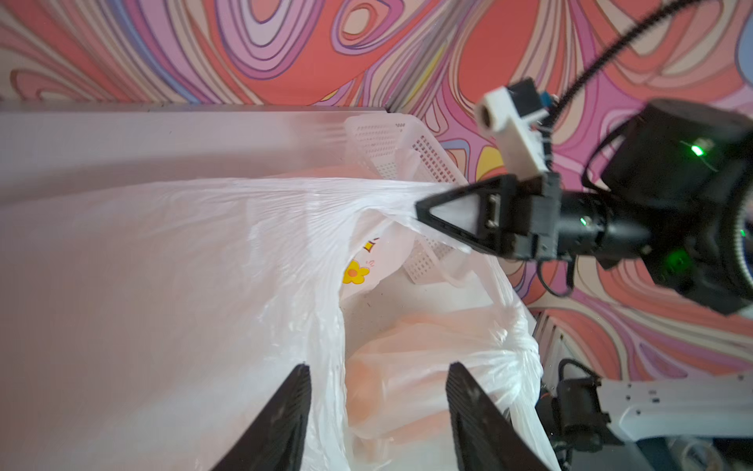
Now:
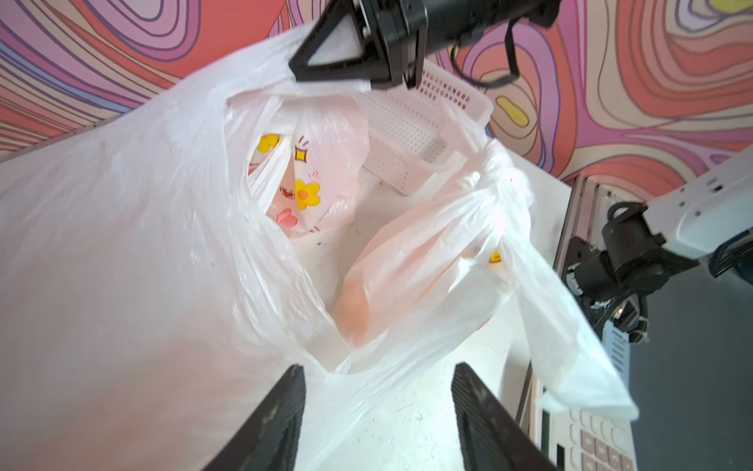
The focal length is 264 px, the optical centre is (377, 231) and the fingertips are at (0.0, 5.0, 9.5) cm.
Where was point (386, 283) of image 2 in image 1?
[403, 388]
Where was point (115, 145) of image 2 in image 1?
[255, 212]
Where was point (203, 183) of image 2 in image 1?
[323, 286]
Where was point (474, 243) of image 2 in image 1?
[495, 393]
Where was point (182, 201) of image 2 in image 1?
[303, 297]
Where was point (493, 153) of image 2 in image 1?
[519, 317]
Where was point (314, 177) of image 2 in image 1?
[369, 264]
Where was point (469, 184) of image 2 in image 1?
[499, 339]
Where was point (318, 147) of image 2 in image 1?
[384, 245]
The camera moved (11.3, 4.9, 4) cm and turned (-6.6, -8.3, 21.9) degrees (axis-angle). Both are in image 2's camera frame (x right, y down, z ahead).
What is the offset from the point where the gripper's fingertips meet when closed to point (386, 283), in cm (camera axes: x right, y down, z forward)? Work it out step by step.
In image 1: (403, 388)
Lens distortion: small
Without the rotation = (403, 388) rotated by (6.6, 8.3, -21.9) degrees = (490, 328)
Parallax in x = 490 - 386 = 104 px
Pixels from centre = 490 - 377 = 113 px
Depth = (focal length * move right - pixels from centre * move ahead) / parallax = (264 * 11.3 - 113 * 4) / 104 = (2983.2 - 452) / 104 = 2531.2 / 104 = 24.3 cm
Right of the camera ~ 0.8 cm
Down from the camera ~ 4.4 cm
From the fingertips = (right, down, depth) - fingertips = (0.8, 4.4, 24.3) - (0.0, 5.0, 9.5) = (0.8, -0.6, 14.8) cm
Between the fingers? no
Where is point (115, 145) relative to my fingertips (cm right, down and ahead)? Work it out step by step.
In image 1: (255, 212)
Lens distortion: small
Without the rotation = (255, 212) rotated by (6.6, 8.3, -21.9) degrees = (294, 222)
Parallax in x = 294 - 115 = 179 px
Pixels from centre = 294 - 377 = -83 px
Depth = (focal length * move right - pixels from centre * move ahead) / parallax = (264 * 11.3 - (-83) * 4) / 179 = (2983.2 - (-332)) / 179 = 3315.2 / 179 = 18.5 cm
Right of the camera ~ -18.5 cm
Down from the camera ~ -5.7 cm
From the fingertips = (right, down, depth) - fingertips = (-18.5, -5.7, 18.5) - (0.0, 5.0, 9.5) = (-18.5, -10.7, 9.0) cm
Between the fingers? no
